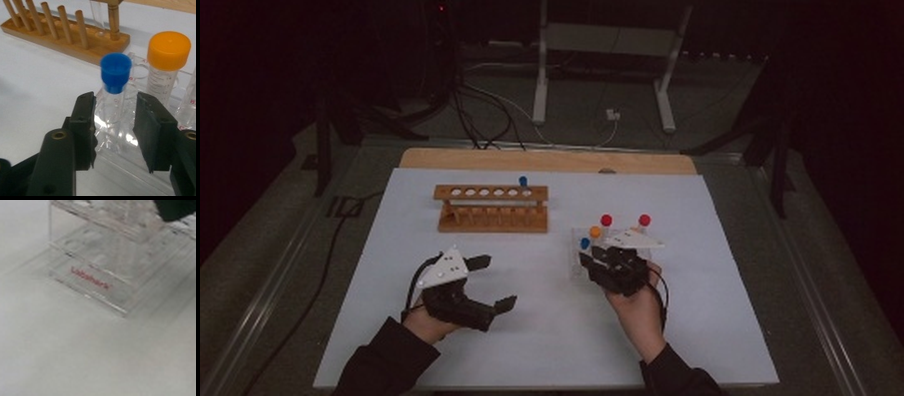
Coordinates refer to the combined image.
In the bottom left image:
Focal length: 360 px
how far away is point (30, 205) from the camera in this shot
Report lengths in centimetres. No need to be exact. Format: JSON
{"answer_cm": 40}
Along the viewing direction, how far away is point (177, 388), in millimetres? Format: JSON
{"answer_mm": 236}
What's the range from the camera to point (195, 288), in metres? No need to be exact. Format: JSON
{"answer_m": 0.32}
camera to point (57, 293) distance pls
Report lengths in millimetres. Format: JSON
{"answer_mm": 298}
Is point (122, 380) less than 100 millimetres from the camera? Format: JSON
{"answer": false}
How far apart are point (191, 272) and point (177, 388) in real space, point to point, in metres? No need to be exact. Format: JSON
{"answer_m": 0.14}
